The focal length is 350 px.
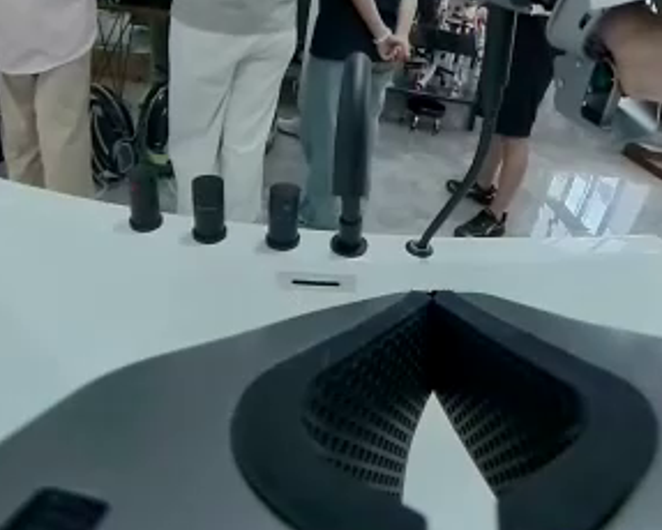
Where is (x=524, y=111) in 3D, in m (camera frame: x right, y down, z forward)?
(0.738, -0.557, 1.106)

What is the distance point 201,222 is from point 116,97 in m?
1.38

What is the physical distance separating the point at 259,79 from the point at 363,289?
2.429 ft

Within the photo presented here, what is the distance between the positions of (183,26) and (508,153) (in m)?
1.32

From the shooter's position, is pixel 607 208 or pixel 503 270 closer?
pixel 503 270

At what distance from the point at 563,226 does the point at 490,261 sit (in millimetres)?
1522

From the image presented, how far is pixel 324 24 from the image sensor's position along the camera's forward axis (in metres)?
0.92

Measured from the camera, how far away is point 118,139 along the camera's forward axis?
1.44 meters

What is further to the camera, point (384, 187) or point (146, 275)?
point (384, 187)

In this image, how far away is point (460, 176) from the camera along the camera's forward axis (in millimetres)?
2002

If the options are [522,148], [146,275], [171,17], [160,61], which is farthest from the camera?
[160,61]

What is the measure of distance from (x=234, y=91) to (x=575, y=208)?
78.11 inches

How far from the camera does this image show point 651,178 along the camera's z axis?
2.25 metres

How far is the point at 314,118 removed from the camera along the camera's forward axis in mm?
1146

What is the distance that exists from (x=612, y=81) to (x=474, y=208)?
167.6 cm

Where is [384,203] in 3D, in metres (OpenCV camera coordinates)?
(0.254, -0.292, 1.705)

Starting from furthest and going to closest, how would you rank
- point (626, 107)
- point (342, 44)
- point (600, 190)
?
1. point (600, 190)
2. point (342, 44)
3. point (626, 107)

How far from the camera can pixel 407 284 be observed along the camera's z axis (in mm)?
486

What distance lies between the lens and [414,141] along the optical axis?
2347 millimetres

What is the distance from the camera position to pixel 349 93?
0.749 feet

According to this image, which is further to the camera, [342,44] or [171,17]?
[342,44]

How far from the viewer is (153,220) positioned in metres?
0.49

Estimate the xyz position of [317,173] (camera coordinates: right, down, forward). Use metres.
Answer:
(-0.059, -0.331, 1.296)
